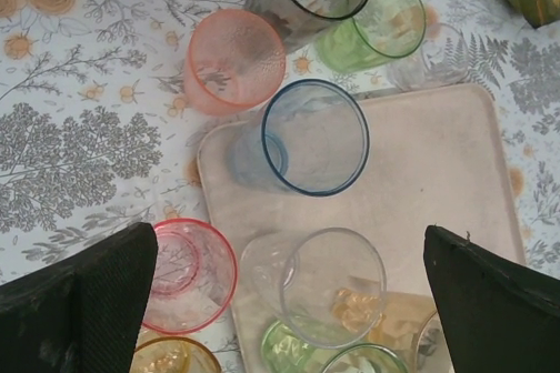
right shift needed to reach the tray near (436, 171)?
yes
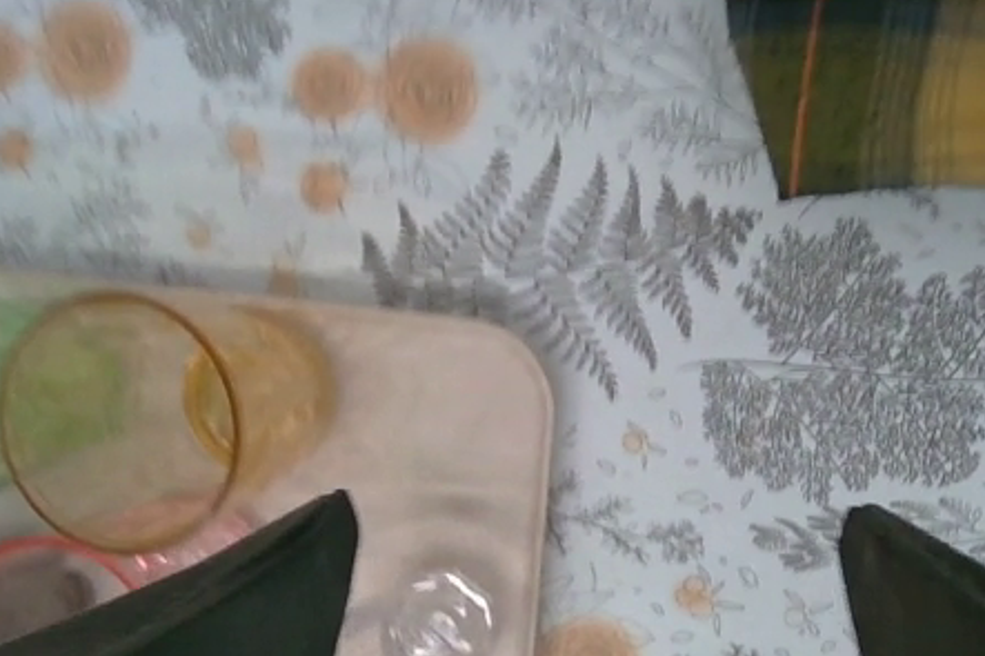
right shift needed to reach the tray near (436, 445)?
no
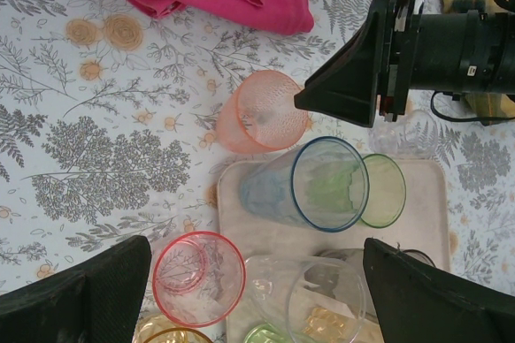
right shift needed to reach the pink cloth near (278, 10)?
yes
